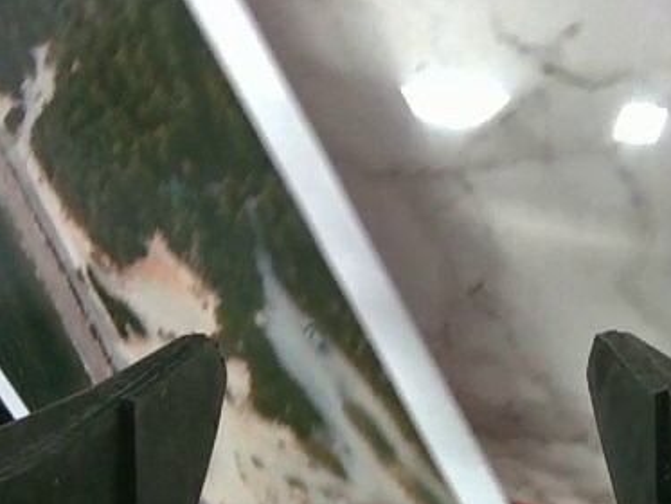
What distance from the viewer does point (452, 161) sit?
0.182 meters

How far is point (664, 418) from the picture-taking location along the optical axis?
9.7 cm

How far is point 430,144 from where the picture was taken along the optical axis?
184mm

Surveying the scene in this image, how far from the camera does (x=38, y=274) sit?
0.306m

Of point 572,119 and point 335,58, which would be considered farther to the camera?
point 335,58

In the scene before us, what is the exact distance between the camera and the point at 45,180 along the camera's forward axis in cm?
26.6

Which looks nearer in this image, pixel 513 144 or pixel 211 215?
pixel 513 144

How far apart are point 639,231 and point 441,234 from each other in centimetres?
5.5

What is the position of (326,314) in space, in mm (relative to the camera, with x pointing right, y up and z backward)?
(-2, -17, -194)

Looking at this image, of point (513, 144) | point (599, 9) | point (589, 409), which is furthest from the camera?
point (589, 409)

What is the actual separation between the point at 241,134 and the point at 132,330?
115 mm

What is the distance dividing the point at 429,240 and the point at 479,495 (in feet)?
0.232

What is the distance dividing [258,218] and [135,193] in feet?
0.175

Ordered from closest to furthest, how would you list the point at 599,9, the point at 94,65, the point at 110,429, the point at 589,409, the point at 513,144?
the point at 110,429 < the point at 599,9 < the point at 513,144 < the point at 589,409 < the point at 94,65

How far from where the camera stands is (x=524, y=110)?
0.164m

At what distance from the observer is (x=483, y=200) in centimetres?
18.2

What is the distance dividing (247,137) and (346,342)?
0.060 meters

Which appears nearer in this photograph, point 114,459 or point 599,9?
point 114,459

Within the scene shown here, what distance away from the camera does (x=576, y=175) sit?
0.164 m

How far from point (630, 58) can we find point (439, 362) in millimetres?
109

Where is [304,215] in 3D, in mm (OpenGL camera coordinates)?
(-7, 9, -183)

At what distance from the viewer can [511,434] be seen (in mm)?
213

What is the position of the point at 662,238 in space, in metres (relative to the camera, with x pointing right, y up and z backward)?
(0.077, 0.003, -0.157)
